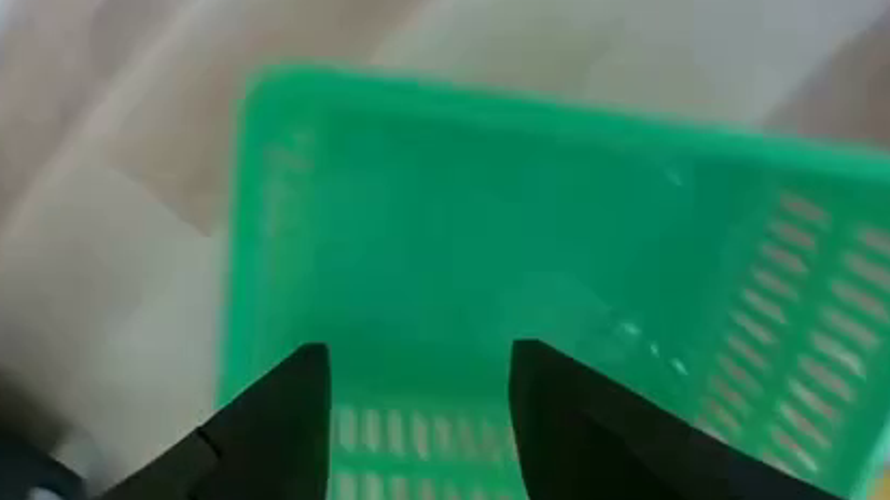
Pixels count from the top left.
Is the green basket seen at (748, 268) right of the gripper or left of it?
Answer:
Right
How far does the camera sit from the green basket? Measure in centimetres.
Answer:
18.9 cm
